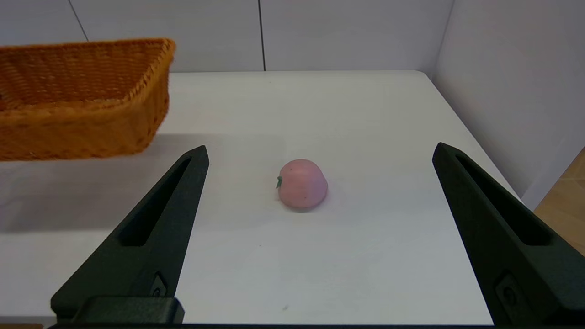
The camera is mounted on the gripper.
What gripper opening do I need for the peach at (301, 184) (cm)? No need to be exact. Just the number. 6
What is the depth value of the basket at (82, 100) (cm)? No need to be exact. Just the number. 45
Estimate the distance from the camera to the peach at (301, 184). (in cm) No need to be exact. Just the number. 34
